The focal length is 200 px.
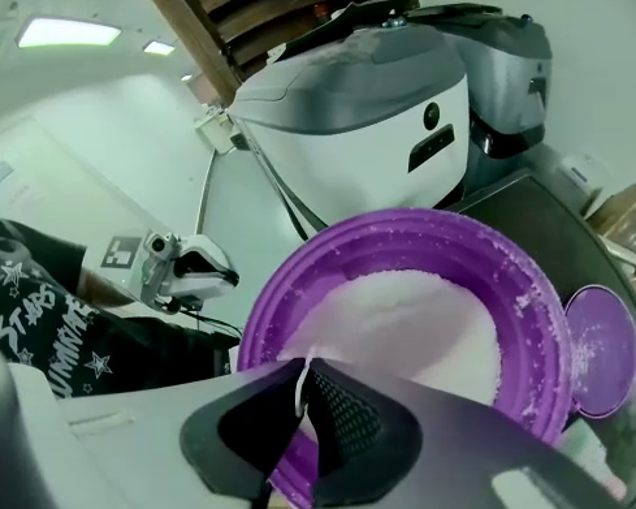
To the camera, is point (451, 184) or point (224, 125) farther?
point (224, 125)

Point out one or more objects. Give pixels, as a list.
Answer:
- thin white scoop handle (299,393)

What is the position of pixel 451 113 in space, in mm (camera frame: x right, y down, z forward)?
(280, -297, 319)

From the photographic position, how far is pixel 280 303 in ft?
0.40

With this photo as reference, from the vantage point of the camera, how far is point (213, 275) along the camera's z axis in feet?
0.70

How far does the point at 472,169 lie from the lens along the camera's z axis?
2.087ft

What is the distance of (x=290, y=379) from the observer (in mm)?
87

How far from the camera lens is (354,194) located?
1.240ft

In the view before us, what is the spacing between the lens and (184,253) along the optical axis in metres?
0.23

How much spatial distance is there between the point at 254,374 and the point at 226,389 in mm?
20

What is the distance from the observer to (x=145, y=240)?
205 mm

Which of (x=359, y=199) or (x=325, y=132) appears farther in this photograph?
(x=359, y=199)

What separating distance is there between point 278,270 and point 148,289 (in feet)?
0.71

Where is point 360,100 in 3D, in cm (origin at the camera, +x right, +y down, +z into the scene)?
(6.5, -23.2, 25.3)

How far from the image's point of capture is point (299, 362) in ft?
0.32

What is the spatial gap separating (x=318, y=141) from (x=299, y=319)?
0.28 m

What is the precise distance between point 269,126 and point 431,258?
0.35 meters

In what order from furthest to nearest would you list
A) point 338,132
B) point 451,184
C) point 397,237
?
1. point 451,184
2. point 338,132
3. point 397,237
